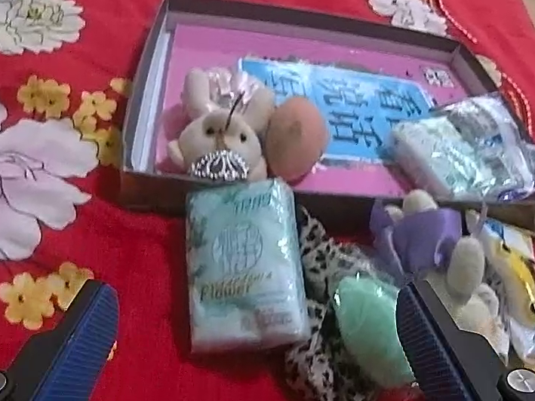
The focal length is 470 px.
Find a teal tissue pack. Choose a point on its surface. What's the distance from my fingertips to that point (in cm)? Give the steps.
Where the fingertips would meet: at (260, 285), depth ≈ 13.1 cm
Teal tissue pack: at (243, 268), depth ≈ 20.7 cm
Ahead = object depth - fingertip depth = 20.7 - 13.1 = 7.6 cm
Right of the fingertips ≈ -0.8 cm
Down from the fingertips ≈ 1.2 cm
Straight-line distance = √(ahead² + right² + down²) = √(7.6² + (-0.8)² + 1.2²) = 7.7 cm
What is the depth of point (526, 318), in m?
0.216
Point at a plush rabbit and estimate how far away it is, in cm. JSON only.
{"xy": [219, 140], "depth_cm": 25.7}
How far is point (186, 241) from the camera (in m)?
0.229
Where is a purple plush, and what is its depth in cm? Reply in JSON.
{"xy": [421, 238], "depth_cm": 22.8}
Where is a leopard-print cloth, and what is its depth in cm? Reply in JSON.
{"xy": [323, 371], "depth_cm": 19.9}
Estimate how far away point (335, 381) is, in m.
0.202
